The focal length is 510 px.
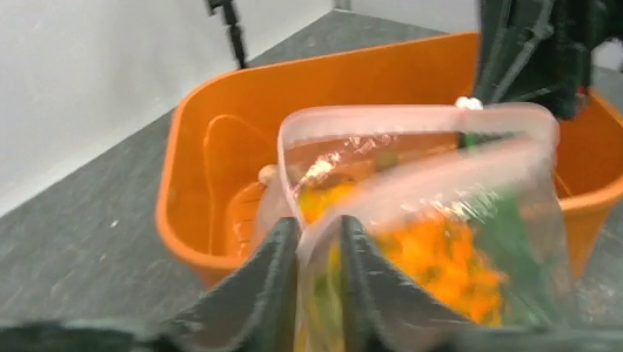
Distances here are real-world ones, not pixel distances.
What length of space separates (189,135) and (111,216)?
219mm

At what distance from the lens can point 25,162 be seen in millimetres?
714

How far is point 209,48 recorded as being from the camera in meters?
0.887

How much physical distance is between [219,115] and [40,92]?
308mm

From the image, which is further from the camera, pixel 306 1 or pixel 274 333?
pixel 306 1

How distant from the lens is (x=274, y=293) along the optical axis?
0.092 m

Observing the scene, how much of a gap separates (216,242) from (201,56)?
456 millimetres

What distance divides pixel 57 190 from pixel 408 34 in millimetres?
642

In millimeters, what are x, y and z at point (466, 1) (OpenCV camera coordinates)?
(278, -314, 899)

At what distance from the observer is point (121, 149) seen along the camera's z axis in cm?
76.7

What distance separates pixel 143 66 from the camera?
801 mm

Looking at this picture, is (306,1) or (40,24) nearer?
(40,24)

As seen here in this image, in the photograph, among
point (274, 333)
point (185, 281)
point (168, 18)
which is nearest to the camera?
point (274, 333)

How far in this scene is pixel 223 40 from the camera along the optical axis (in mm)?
901

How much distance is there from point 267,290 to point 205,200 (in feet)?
1.448

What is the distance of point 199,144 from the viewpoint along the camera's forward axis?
0.532 metres

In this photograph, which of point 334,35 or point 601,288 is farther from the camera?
point 334,35

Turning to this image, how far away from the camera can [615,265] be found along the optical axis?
1.627 ft

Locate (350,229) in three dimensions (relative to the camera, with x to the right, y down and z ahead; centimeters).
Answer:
(1.0, 1.4, 13.3)

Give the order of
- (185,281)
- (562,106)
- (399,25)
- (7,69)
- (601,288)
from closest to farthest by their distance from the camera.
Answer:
(562,106) → (601,288) → (185,281) → (7,69) → (399,25)

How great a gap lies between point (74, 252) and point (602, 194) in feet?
1.840

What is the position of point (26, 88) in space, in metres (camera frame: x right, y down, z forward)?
(-0.381, -0.117, 0.682)

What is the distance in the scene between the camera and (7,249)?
25.09 inches
